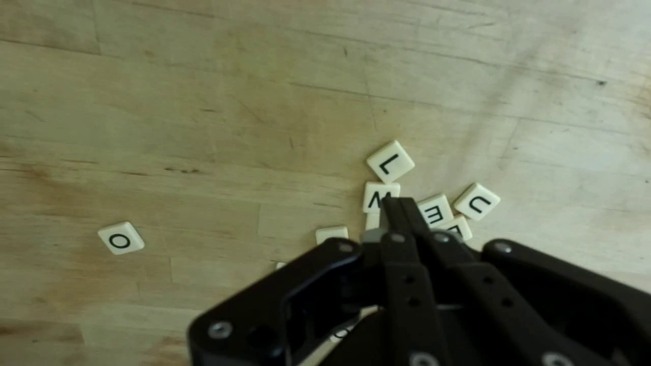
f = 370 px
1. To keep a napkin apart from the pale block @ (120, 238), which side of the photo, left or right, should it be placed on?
right
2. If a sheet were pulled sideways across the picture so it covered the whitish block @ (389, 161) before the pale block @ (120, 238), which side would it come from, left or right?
right
